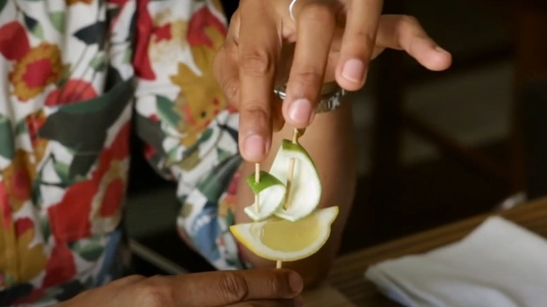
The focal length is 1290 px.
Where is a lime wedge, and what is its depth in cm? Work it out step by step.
Position in the image: (299, 181)
Edges: (289, 141), (302, 217)
Size in pixels = √((302 − 289)² + (217 − 141)²) = 77 px
True size ≈ 4.3 cm
Distance from the camera = focal length × true size / size in pixels = 1290 × 4.3 / 77 = 72.0 cm
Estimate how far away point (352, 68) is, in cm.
70.7
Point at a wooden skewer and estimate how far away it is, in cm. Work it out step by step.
Position in the image: (289, 179)
Edges: (277, 267), (296, 128)
Size in pixels = √((296 − 277)² + (267 − 128)²) = 140 px
True size ≈ 7.8 cm
Distance from the camera = focal length × true size / size in pixels = 1290 × 7.8 / 140 = 71.9 cm
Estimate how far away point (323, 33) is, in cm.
74.1
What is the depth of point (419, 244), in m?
0.894
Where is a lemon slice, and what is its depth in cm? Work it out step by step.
Position in the image: (287, 235)
Edges: (241, 242), (329, 228)
Size in pixels = √((329 − 241)² + (242 − 228)²) = 89 px
True size ≈ 5.0 cm
Distance from the camera = focal length × true size / size in pixels = 1290 × 5.0 / 89 = 72.5 cm
